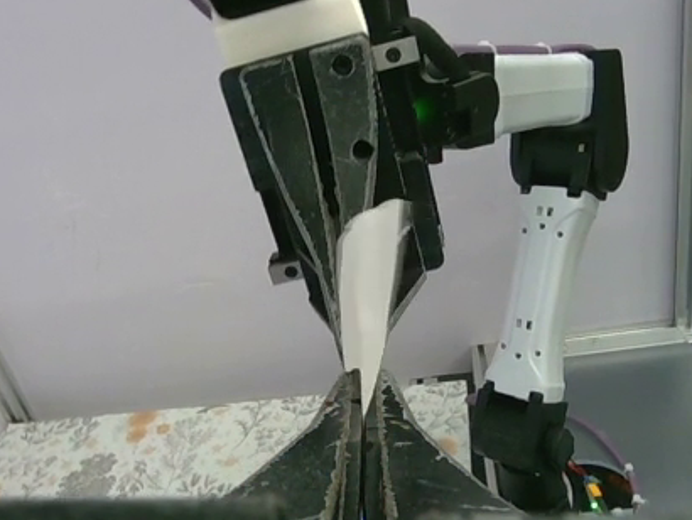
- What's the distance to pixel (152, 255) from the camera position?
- 92.7 centimetres
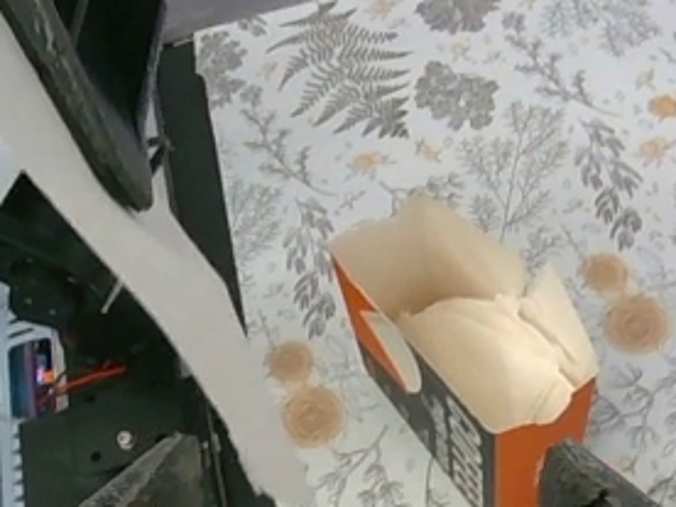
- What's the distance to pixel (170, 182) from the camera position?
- 69.4 centimetres
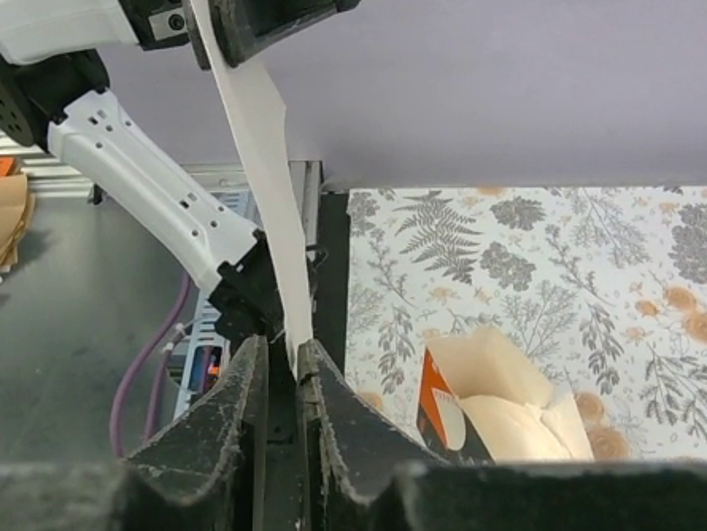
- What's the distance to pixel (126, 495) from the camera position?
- 3.2 centimetres
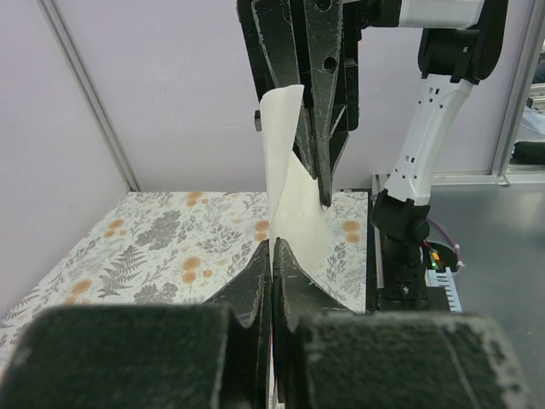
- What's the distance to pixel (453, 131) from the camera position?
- 77.4 centimetres
